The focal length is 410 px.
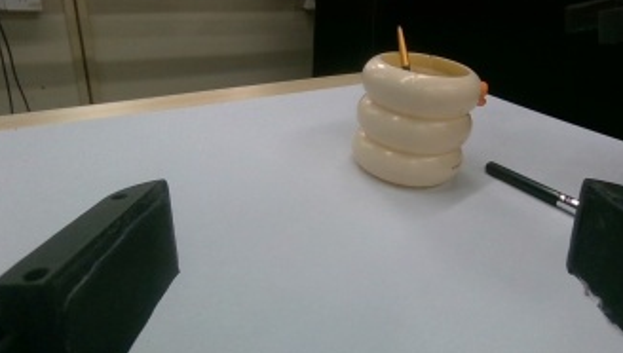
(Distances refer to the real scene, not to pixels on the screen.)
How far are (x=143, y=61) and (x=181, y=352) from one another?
150.4 centimetres

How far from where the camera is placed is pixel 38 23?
1257mm

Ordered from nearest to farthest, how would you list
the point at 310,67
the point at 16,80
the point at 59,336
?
the point at 59,336
the point at 16,80
the point at 310,67

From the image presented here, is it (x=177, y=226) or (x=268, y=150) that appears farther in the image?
(x=268, y=150)

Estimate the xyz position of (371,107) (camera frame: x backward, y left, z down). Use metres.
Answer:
(-0.347, -0.051, -0.059)

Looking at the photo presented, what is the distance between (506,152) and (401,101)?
194 millimetres

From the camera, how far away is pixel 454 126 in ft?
1.089

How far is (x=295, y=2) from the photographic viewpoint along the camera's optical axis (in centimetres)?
179.2

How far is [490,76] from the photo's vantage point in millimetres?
1123

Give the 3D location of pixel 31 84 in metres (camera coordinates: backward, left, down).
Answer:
(-1.309, 0.873, -0.289)

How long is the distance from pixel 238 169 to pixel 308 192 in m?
0.067

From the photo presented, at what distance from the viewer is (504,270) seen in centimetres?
27.4

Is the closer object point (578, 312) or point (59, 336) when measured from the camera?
point (59, 336)

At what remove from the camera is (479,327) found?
230mm

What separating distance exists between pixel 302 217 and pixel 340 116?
217 millimetres

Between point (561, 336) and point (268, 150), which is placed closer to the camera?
point (561, 336)

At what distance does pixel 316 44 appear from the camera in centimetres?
153.8

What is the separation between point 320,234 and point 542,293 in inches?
5.88

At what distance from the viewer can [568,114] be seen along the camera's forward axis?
37.31 inches

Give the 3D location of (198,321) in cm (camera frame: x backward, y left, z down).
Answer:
(-21.7, 5.8, 7.5)

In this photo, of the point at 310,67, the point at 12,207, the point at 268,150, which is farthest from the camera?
the point at 310,67

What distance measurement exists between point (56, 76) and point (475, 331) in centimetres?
150.1

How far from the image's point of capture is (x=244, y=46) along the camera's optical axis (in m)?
1.726
